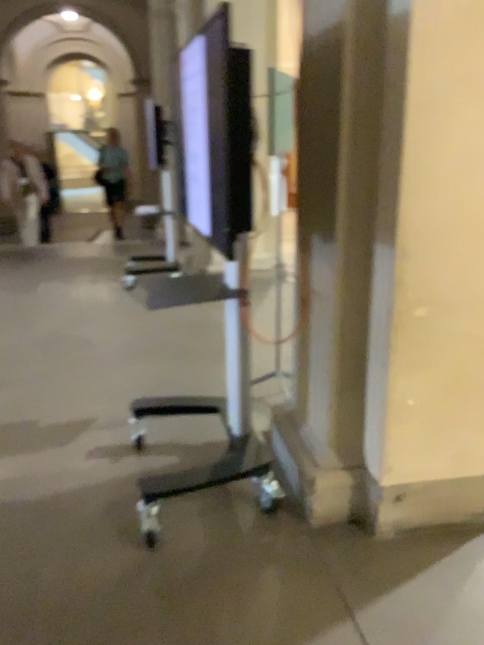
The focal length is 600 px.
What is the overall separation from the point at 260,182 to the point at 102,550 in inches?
57.8

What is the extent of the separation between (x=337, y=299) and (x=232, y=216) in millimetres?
600

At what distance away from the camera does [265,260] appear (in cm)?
316

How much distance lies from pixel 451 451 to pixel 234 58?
1619mm

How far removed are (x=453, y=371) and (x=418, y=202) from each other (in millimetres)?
651

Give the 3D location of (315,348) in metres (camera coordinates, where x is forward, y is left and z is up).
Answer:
(2.40, -0.29, -0.11)

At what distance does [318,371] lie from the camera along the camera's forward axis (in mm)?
2404

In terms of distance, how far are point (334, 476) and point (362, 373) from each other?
0.43 meters

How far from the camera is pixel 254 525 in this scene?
2388 mm

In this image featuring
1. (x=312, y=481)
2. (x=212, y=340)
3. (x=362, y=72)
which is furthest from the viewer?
(x=212, y=340)

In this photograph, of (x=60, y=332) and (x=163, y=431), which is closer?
(x=163, y=431)

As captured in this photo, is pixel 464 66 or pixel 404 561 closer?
pixel 464 66

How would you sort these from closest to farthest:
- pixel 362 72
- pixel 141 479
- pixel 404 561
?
pixel 362 72, pixel 404 561, pixel 141 479

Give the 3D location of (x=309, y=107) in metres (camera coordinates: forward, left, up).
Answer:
(2.23, -0.25, 0.80)

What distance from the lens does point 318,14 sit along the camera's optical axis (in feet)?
7.06

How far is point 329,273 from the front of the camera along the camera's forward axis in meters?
2.26

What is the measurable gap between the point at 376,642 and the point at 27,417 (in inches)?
88.8

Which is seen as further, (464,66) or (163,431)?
(163,431)

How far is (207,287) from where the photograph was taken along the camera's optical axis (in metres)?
2.76

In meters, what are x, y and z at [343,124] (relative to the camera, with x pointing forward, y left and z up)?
(2.07, -0.35, 0.69)

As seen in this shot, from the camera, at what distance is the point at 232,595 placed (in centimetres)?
202

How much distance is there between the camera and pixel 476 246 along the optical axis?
2077mm

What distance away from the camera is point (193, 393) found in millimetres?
3690
